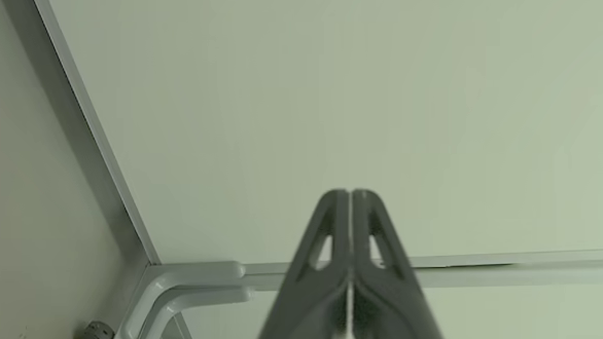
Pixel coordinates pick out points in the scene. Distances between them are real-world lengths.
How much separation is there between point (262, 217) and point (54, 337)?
14.19 inches

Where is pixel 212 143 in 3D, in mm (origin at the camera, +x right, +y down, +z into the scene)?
(-134, -40, 780)

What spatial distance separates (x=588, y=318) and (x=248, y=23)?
2.626 feet

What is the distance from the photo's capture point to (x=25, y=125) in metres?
0.74

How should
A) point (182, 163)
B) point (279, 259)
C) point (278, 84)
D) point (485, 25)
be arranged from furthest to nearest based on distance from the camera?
point (279, 259), point (182, 163), point (278, 84), point (485, 25)

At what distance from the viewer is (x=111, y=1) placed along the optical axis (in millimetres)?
672

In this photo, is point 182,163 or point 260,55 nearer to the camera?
point 260,55

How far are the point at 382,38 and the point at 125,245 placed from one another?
623 mm

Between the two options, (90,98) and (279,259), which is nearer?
(90,98)

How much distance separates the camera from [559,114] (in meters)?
0.69

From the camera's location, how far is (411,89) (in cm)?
69.7

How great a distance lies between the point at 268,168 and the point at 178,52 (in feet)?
0.71

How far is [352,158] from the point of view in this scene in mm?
770

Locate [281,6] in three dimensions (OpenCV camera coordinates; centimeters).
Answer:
(-2.4, -20.9, 65.2)

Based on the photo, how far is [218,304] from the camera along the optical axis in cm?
98.0

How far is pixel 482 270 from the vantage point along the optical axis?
0.87m

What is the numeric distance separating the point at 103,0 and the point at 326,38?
0.29m

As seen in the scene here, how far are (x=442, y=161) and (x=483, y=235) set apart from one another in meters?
0.17

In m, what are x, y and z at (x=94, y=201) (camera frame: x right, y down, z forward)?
(-0.355, 0.056, 0.890)

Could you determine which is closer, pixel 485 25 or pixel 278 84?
pixel 485 25

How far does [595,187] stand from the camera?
750mm

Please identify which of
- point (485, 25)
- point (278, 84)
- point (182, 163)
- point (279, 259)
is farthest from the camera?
point (279, 259)

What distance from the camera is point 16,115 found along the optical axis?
0.72m
